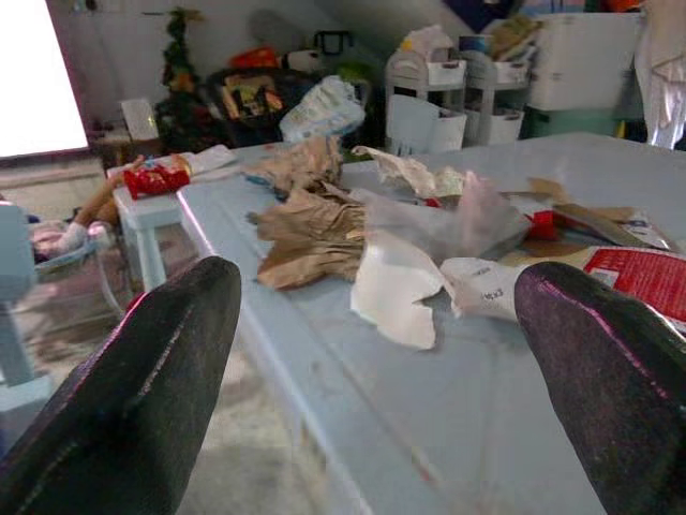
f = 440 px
viewer distance to the white paper at [390, 283] = 11.9 inches
direct distance the white paper at [390, 283]–the spot at [213, 367] = 8.8 inches
the spot at [448, 368] depth (from camera) = 9.4 inches
excess range of the spot at [213, 367] relative to the spot at [152, 368] = 1.0 inches
the spot at [567, 295] camera range = 3.2 inches
